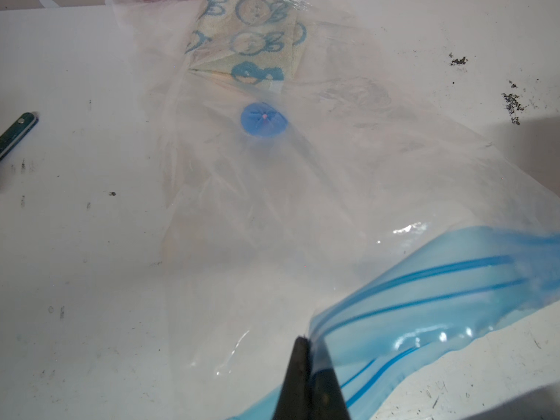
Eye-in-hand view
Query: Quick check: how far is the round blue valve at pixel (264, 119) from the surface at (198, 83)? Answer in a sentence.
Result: distance from the round blue valve at pixel (264, 119) to the surface at (198, 83) is roughly 93 millimetres
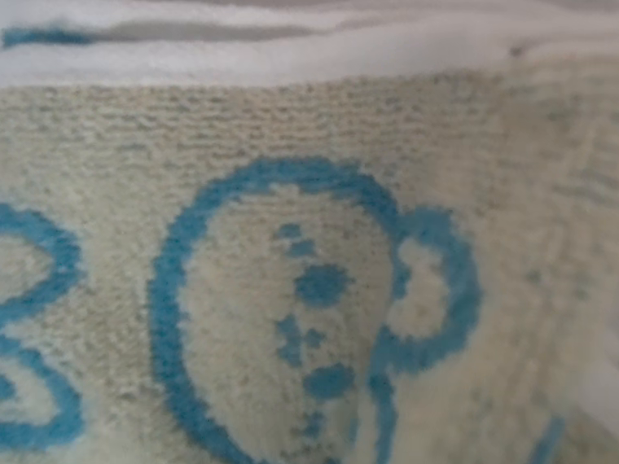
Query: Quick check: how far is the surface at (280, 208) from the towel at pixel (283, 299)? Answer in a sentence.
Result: distance from the surface at (280, 208) to the towel at pixel (283, 299) is roughly 12 millimetres
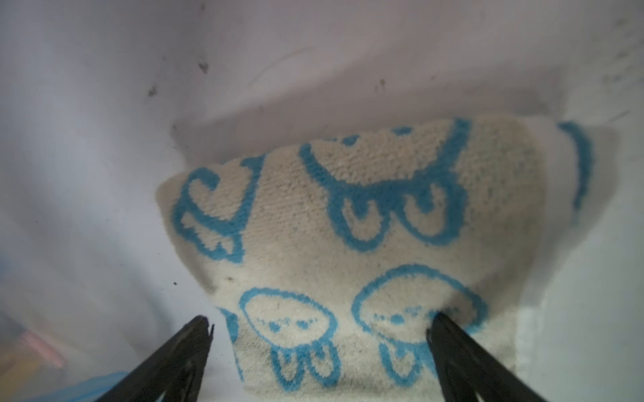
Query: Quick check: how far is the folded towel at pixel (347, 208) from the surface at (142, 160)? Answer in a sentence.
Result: distance from the folded towel at pixel (347, 208) to the surface at (142, 160) is roughly 109 millimetres
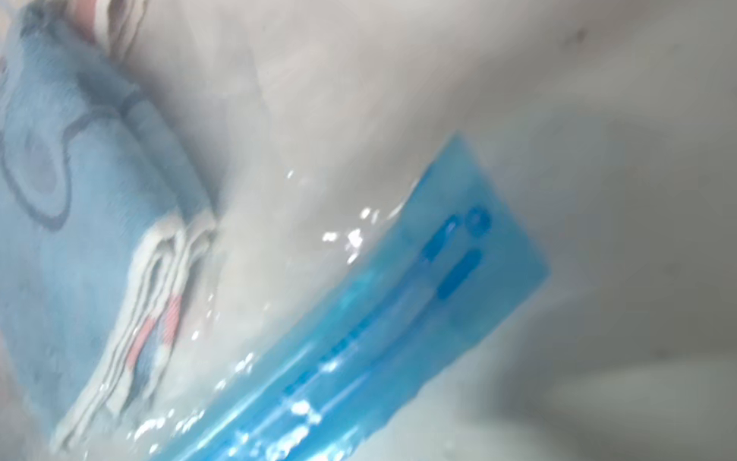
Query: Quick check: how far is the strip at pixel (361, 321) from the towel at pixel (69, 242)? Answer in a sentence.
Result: distance from the strip at pixel (361, 321) to the towel at pixel (69, 242) is roughly 117 millimetres
